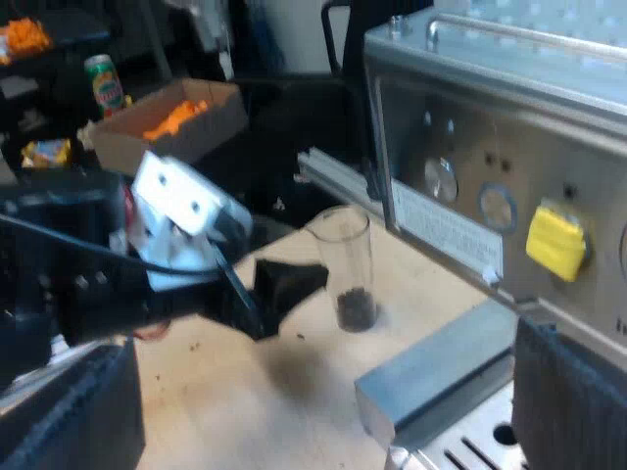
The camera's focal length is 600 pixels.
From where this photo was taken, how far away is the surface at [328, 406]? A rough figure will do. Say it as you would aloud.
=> Fifty-one centimetres.
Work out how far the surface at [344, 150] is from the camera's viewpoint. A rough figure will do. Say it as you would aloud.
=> One hundred fifteen centimetres.
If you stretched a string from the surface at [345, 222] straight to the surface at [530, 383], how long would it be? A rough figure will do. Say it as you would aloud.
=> Forty-six centimetres.
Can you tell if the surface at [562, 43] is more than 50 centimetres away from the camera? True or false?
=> False.
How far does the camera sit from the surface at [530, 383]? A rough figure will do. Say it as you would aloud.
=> Ten centimetres.
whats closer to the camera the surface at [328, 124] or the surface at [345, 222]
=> The surface at [345, 222].
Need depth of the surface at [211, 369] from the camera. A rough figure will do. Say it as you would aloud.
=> Fifty-seven centimetres.
